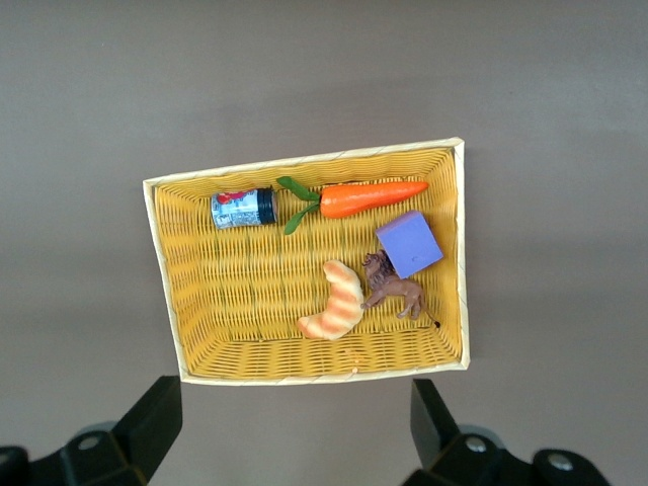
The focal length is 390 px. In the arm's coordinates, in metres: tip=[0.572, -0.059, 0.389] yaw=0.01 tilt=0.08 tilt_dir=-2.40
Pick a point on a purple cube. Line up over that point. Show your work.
Purple cube: at (409, 244)
Where the gripper would land: (333, 239)
Offset right in the picture ≈ 0.096 m
Offset up in the picture ≈ 0.003 m
Picture right, in the arm's axes = (cos(yaw), sin(yaw)) = (cos(0.01), sin(0.01)) = (1.000, 0.010)
Picture up, in the arm's axes = (-sin(yaw), cos(yaw)) = (-0.010, 1.000)
Move = offset right · picture right + offset up · picture up = 0.096 · (1.000, 0.010) + 0.003 · (-0.010, 1.000) = (0.096, 0.004) m
New position = tip + move = (0.572, -0.059) + (0.096, 0.004) = (0.668, -0.055) m
Distance to move = √(0.096² + 0.004²) = 0.096 m
Lined up before moving (within 0.02 m)? 0.096 ≥ 0.02, so no
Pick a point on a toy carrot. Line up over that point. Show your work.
Toy carrot: at (370, 197)
Where the gripper would land: (333, 239)
Offset right in the picture ≈ 0.049 m
Offset up in the picture ≈ 0.059 m
Picture right, in the arm's axes = (cos(yaw), sin(yaw)) = (cos(0.01), sin(0.01)) = (1.000, 0.010)
Picture up, in the arm's axes = (-sin(yaw), cos(yaw)) = (-0.010, 1.000)
Move = offset right · picture right + offset up · picture up = 0.049 · (1.000, 0.010) + 0.059 · (-0.010, 1.000) = (0.048, 0.059) m
New position = tip + move = (0.572, -0.059) + (0.048, 0.059) = (0.620, 0.000) m
Distance to move = √(0.048² + 0.059²) = 0.076 m
Lined up before moving (within 0.02 m)? 0.076 ≥ 0.02, so no
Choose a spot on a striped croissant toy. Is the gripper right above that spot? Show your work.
Striped croissant toy: at (335, 304)
Where the gripper would land: (333, 239)
Offset right in the picture ≈ 0.003 m
Offset up in the picture ≈ -0.084 m
Picture right, in the arm's axes = (cos(yaw), sin(yaw)) = (cos(0.01), sin(0.01)) = (1.000, 0.010)
Picture up, in the arm's axes = (-sin(yaw), cos(yaw)) = (-0.010, 1.000)
Move = offset right · picture right + offset up · picture up = 0.003 · (1.000, 0.010) + (-0.084) · (-0.010, 1.000) = (0.004, -0.084) m
New position = tip + move = (0.572, -0.059) + (0.004, -0.084) = (0.576, -0.143) m
Distance to move = √(0.004² + (-0.084)²) = 0.084 m
Lined up (within 0.02 m)? 0.084 ≥ 0.02, so no
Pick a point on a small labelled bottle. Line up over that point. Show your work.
Small labelled bottle: at (241, 209)
Where the gripper would land: (333, 239)
Offset right in the picture ≈ -0.115 m
Offset up in the picture ≈ 0.047 m
Picture right, in the arm's axes = (cos(yaw), sin(yaw)) = (cos(0.01), sin(0.01)) = (1.000, 0.010)
Picture up, in the arm's axes = (-sin(yaw), cos(yaw)) = (-0.010, 1.000)
Move = offset right · picture right + offset up · picture up = -0.115 · (1.000, 0.010) + 0.047 · (-0.010, 1.000) = (-0.115, 0.046) m
New position = tip + move = (0.572, -0.059) + (-0.115, 0.046) = (0.457, -0.013) m
Distance to move = √((-0.115)² + 0.046²) = 0.124 m
Lined up before moving (within 0.02 m)? 0.124 ≥ 0.02, so no
